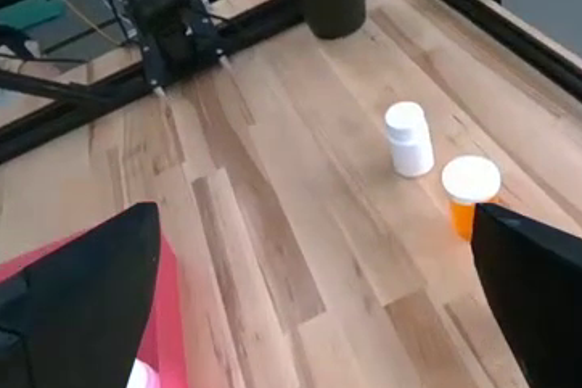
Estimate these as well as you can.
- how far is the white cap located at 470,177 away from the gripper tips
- 34.9 centimeters
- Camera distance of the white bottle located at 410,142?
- 49.3 centimeters
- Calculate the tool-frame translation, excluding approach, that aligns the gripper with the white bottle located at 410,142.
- right by 11.8 centimeters and down by 12.6 centimeters
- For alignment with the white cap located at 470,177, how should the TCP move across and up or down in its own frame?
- right by 14.9 centimeters and down by 12.8 centimeters
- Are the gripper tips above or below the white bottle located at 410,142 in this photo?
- below
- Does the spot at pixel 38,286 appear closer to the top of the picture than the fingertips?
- no
